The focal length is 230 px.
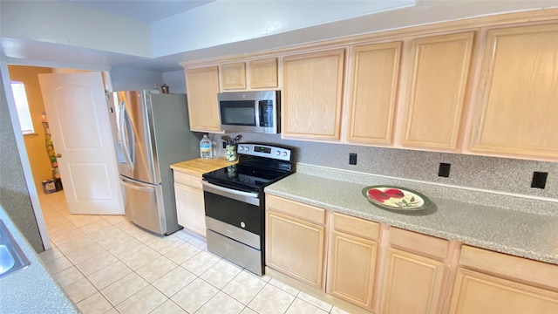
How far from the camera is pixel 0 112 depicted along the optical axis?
218 cm

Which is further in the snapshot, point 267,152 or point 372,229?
point 267,152

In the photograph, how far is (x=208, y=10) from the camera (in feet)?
6.25

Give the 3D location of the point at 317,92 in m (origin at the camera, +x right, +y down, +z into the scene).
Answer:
(0.32, -0.52, 1.91)

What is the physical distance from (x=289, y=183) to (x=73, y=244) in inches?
105

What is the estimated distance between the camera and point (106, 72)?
2.92 meters

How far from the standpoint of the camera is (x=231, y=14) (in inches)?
70.6

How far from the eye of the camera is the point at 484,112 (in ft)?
4.51

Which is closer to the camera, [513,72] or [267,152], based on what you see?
[513,72]

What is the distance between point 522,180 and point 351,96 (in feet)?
4.09

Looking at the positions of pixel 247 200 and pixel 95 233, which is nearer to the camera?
pixel 247 200

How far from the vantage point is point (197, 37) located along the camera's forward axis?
2002 millimetres

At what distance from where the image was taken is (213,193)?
7.61ft

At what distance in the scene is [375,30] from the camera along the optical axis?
1.52 metres

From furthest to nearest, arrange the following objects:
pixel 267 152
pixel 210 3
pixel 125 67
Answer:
1. pixel 125 67
2. pixel 267 152
3. pixel 210 3

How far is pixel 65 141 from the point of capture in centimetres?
318

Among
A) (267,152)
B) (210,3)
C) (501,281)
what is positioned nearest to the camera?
(501,281)

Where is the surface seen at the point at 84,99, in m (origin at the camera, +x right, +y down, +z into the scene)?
(-2.54, -0.74, 3.04)

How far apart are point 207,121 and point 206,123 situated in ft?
0.13

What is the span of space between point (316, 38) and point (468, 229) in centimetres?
157

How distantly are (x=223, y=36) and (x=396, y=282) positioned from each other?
219 centimetres

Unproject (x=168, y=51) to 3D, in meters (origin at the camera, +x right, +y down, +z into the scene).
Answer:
(-1.05, -1.01, 2.22)

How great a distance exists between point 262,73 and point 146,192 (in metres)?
1.93
